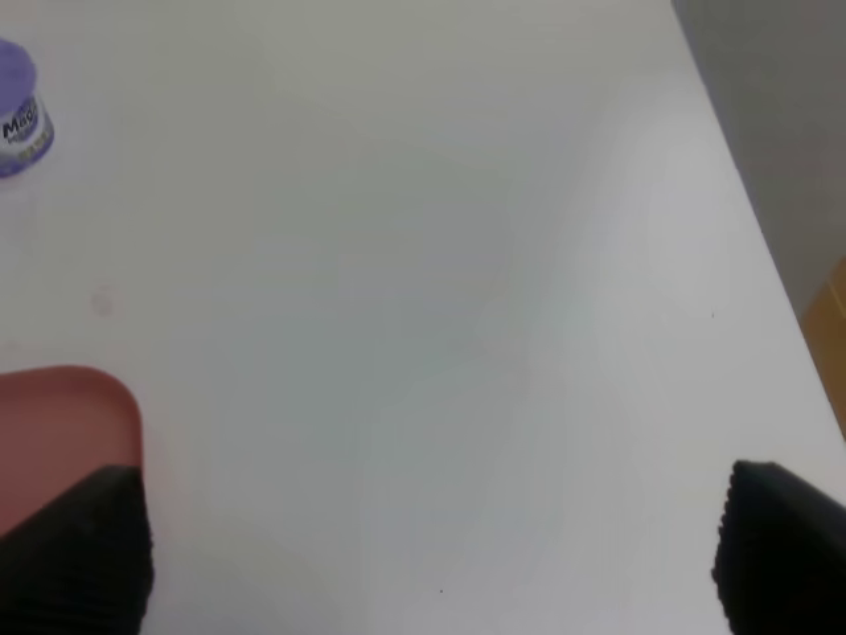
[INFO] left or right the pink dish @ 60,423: left
